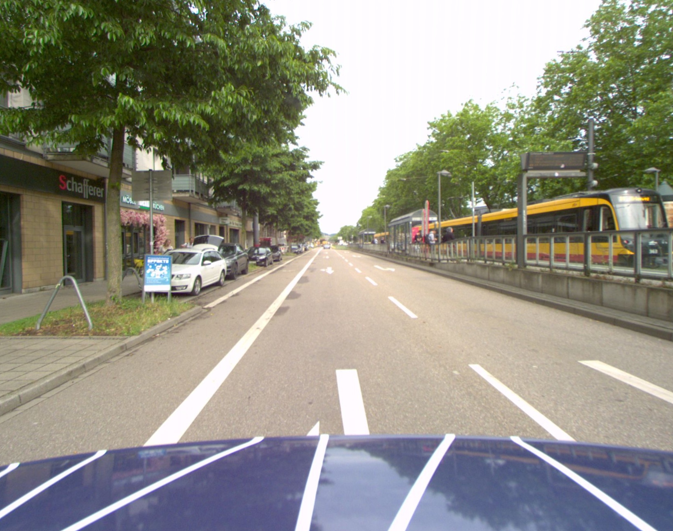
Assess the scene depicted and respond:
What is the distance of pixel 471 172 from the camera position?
43.2 m

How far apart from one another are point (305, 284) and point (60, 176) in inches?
372

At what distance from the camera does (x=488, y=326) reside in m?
7.19

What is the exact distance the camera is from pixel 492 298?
10292 millimetres

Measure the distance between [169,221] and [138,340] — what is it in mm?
16106

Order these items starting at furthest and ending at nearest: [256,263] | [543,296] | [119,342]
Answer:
[256,263] → [543,296] → [119,342]

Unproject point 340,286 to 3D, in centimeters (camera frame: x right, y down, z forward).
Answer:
(11, 78, 1425)

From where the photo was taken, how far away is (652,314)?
6.19 metres

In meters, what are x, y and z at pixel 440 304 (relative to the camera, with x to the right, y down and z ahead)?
(2.67, 0.99, 9.82)

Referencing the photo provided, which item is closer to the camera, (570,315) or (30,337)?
(30,337)

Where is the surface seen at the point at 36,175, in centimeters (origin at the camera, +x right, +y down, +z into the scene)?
(-910, -274, 1082)

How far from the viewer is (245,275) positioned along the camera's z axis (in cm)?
1947

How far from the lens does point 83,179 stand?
13.3 metres

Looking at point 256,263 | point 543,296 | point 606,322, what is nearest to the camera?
point 606,322

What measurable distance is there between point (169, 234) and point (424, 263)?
46.9 feet

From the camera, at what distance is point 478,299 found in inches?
402

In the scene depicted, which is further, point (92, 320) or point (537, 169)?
point (537, 169)

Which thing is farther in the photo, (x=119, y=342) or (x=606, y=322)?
(x=606, y=322)

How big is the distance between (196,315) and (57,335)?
2881mm

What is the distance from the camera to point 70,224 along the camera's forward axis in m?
14.8

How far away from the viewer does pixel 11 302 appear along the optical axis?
10.0 metres

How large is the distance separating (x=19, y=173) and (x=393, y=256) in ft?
77.5

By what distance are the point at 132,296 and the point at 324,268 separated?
1382cm
